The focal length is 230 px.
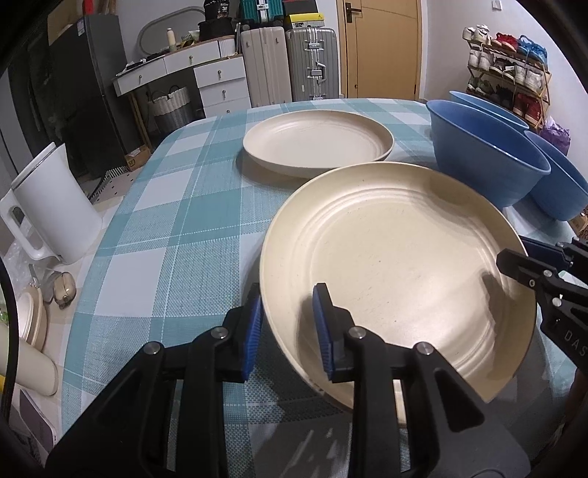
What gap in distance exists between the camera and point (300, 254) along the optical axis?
0.562 feet

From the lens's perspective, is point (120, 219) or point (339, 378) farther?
point (120, 219)

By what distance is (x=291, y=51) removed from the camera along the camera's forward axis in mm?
1457

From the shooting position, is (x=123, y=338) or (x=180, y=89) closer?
(x=123, y=338)

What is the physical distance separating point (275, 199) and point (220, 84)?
1890 millimetres

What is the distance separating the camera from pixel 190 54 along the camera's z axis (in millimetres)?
1311

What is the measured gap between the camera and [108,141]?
1.546 m

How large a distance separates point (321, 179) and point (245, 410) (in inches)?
7.71

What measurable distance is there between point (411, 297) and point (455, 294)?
0.141ft

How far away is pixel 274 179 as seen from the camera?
0.294 m

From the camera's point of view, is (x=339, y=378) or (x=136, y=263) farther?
(x=136, y=263)

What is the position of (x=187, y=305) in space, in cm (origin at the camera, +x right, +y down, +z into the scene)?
(-8.7, 6.6, 17.7)

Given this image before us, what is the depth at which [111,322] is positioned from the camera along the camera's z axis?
6.44 inches

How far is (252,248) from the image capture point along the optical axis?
0.710ft

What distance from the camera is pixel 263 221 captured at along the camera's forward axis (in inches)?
9.44

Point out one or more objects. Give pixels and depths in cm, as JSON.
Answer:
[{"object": "cream plate", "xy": [397, 272], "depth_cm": 16.4}]

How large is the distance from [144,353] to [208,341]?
0.026 metres

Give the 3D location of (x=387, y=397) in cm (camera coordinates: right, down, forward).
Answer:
(2.8, 4.7, 4.5)
